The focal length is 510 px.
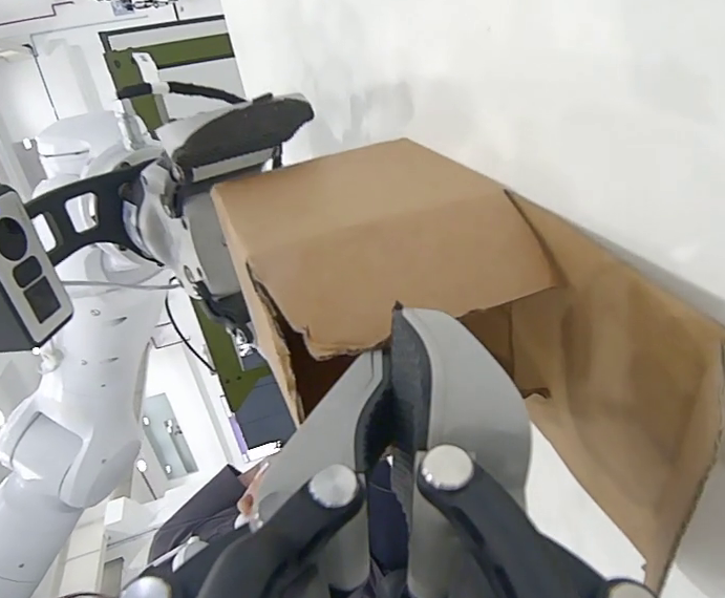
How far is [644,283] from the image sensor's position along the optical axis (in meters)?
0.100

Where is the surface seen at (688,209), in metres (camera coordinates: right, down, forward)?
(0.061, -0.017, 0.088)

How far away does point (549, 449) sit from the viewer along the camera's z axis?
169mm

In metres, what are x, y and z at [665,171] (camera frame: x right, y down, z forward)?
(0.058, -0.025, 0.092)

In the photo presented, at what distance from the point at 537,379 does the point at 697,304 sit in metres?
0.067

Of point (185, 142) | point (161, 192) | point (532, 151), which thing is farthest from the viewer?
point (161, 192)

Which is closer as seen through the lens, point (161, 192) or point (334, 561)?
point (334, 561)

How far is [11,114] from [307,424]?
27.030 feet

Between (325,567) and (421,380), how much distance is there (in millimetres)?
38

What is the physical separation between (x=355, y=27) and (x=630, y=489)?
8.61 inches

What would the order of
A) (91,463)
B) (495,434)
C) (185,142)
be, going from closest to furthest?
1. (495,434)
2. (185,142)
3. (91,463)

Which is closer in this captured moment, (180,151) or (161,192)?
(180,151)

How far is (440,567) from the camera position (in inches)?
3.24

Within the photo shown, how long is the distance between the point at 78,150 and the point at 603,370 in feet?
1.101

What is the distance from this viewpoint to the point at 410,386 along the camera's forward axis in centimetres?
10.3

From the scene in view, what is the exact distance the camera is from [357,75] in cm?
24.9

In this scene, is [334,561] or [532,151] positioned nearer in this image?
[334,561]

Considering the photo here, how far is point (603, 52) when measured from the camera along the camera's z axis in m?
0.100

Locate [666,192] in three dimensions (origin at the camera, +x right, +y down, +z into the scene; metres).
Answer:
(0.059, -0.021, 0.093)

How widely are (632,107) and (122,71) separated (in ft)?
2.957

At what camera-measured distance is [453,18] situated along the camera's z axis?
15.2 cm

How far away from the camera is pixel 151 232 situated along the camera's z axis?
0.275 meters

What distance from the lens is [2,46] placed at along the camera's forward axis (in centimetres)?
617.1
